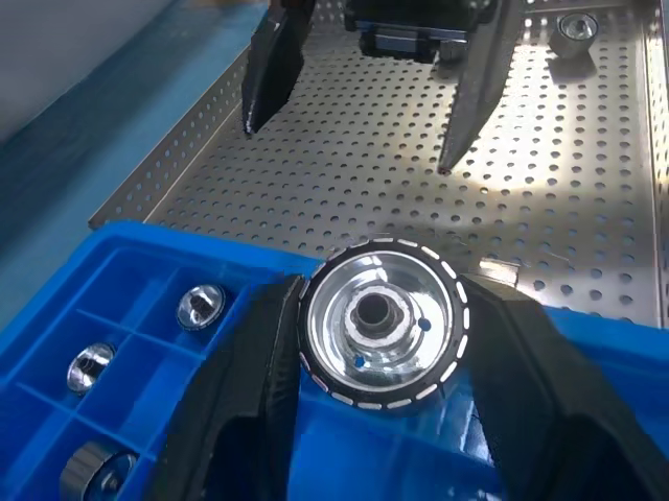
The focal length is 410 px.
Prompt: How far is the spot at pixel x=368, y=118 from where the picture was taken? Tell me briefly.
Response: The spot at pixel x=368, y=118 has a depth from the camera of 38.8 cm.

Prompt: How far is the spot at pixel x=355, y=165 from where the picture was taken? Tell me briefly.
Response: The spot at pixel x=355, y=165 has a depth from the camera of 35.2 cm.

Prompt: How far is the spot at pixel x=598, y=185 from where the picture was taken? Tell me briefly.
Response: The spot at pixel x=598, y=185 has a depth from the camera of 27.6 cm.

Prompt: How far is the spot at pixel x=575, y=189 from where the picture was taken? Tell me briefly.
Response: The spot at pixel x=575, y=189 has a depth from the camera of 27.7 cm.

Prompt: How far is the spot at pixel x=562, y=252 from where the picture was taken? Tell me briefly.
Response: The spot at pixel x=562, y=252 has a depth from the camera of 25.0 cm.

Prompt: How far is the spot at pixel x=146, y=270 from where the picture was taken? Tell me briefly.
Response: The spot at pixel x=146, y=270 has a depth from the camera of 29.2 cm.

